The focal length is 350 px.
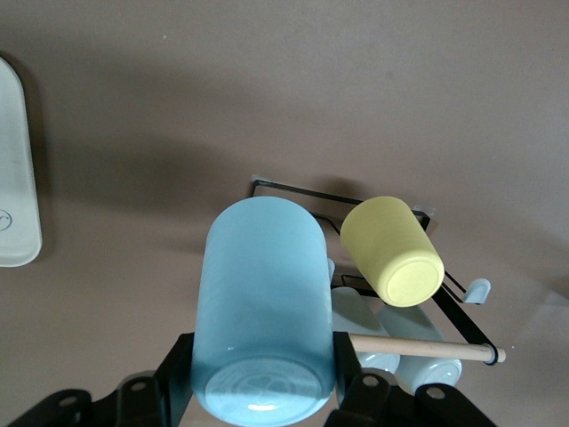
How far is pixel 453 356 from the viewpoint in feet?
0.986

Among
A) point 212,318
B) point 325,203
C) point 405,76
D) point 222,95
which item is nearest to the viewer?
point 212,318

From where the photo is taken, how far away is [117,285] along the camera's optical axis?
1.364ft

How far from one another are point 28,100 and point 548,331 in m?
0.817

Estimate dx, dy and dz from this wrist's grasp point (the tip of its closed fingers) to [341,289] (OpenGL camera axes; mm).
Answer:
(71, -18, -217)

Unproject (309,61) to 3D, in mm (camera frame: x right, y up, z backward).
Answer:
(23, 155, -342)

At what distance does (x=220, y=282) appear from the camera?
0.469ft

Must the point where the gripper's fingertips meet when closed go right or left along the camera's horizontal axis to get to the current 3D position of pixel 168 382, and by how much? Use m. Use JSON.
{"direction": "left", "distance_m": 0.031}

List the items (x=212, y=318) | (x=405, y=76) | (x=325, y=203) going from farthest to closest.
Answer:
(x=325, y=203)
(x=405, y=76)
(x=212, y=318)

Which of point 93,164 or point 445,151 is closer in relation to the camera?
point 93,164

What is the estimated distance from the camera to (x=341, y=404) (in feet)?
0.325

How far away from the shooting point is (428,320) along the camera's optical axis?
0.375 meters

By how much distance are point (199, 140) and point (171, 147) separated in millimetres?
30

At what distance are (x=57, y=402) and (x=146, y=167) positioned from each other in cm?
29.1

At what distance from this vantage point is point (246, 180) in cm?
38.6

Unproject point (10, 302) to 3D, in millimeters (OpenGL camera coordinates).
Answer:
(-325, -99, -401)

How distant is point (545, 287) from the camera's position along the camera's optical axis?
0.550 m

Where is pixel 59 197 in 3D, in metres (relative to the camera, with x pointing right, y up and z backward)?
(-0.240, 0.020, -0.359)

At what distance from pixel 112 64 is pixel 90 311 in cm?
29.4

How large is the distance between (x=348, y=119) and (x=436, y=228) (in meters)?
0.200

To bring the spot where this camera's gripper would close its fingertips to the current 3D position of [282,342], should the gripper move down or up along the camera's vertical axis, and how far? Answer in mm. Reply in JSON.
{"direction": "up", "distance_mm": 19}

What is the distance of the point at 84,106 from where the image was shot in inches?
12.81

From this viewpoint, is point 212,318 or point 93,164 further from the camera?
point 93,164

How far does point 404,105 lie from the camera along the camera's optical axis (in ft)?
1.245

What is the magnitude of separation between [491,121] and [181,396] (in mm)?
434

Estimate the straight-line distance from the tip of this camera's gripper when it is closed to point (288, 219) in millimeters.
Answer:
62

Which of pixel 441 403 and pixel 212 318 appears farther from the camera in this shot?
pixel 212 318
